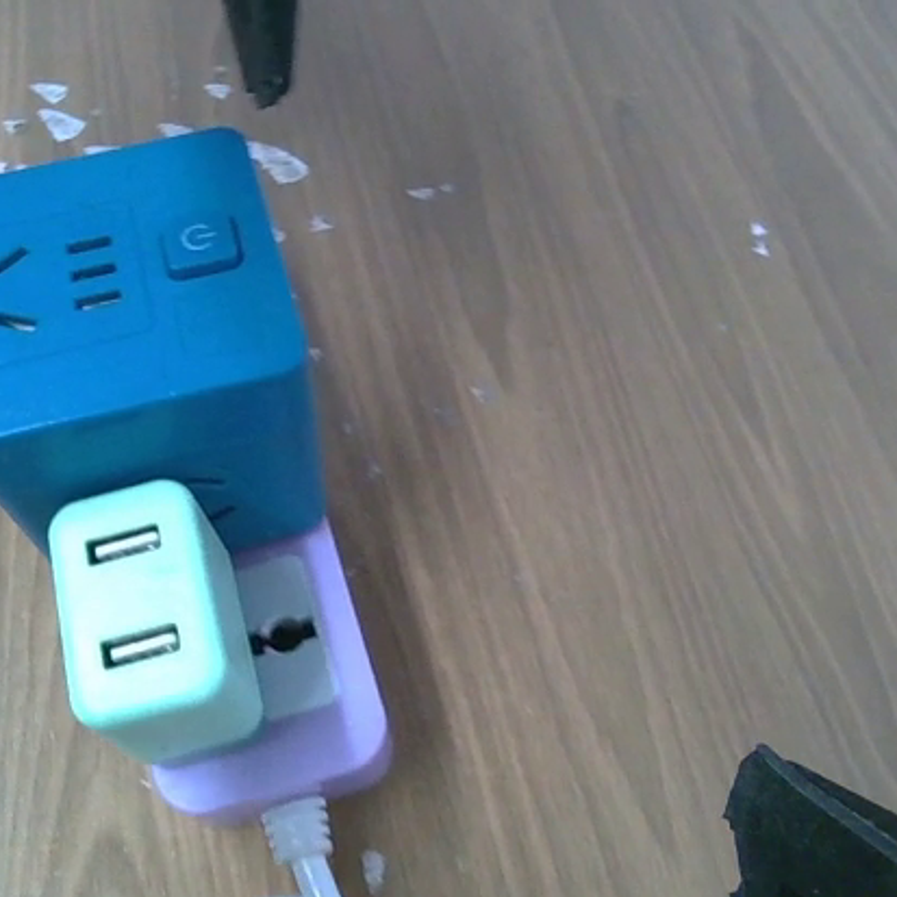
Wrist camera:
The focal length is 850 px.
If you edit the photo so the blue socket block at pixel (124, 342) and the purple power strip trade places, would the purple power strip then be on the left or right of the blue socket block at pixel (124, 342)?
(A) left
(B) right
(A) left
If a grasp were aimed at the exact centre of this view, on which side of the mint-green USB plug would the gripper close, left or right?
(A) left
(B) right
(B) right
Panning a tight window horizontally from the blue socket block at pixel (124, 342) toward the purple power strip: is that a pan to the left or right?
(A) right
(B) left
(A) right
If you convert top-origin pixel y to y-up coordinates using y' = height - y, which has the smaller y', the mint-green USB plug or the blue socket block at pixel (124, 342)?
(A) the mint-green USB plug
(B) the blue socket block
(A) the mint-green USB plug
